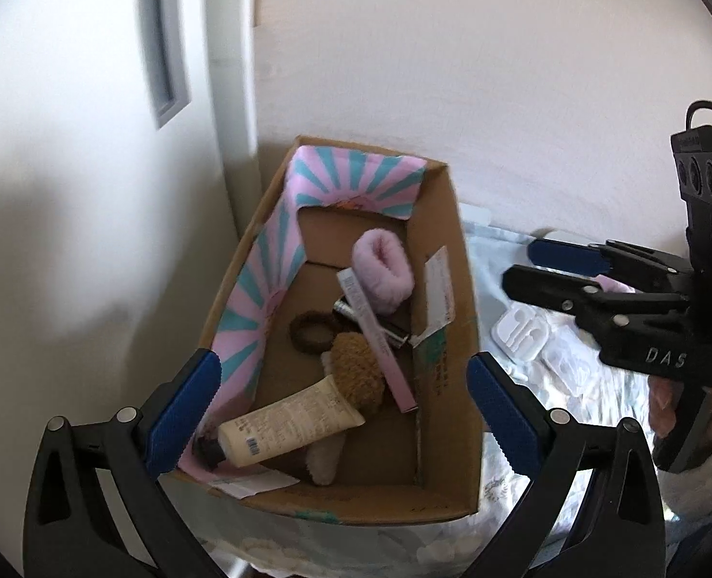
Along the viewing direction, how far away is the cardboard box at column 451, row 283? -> Around 23.6 centimeters.
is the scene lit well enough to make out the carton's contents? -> Yes, soft light, a bit dim inside
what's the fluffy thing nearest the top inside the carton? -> It's a soft pink fuzzy loop, like a plush band or scrunchie.
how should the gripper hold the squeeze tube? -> Grip it gently around the body so it doesn't get squeezed and leak.
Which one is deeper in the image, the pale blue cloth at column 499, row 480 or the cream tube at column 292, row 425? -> The pale blue cloth.
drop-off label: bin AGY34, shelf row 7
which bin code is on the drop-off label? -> The bin code is AGY34.
